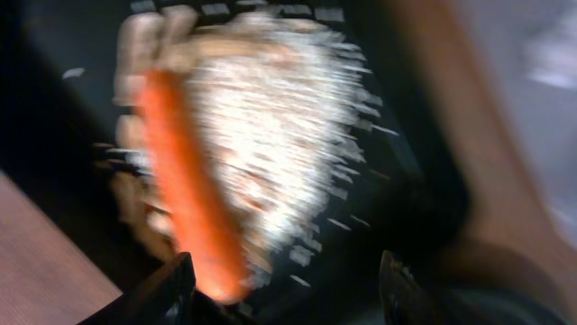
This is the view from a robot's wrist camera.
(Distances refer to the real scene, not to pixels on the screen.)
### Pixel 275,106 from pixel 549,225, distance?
Approximately 25.9 cm.

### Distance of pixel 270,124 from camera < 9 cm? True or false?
False.

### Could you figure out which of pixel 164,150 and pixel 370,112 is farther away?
Pixel 370,112.

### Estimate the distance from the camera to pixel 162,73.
Approximately 15.4 cm.

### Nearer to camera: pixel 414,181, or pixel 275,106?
Pixel 275,106.

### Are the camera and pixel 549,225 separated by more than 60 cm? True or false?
False.

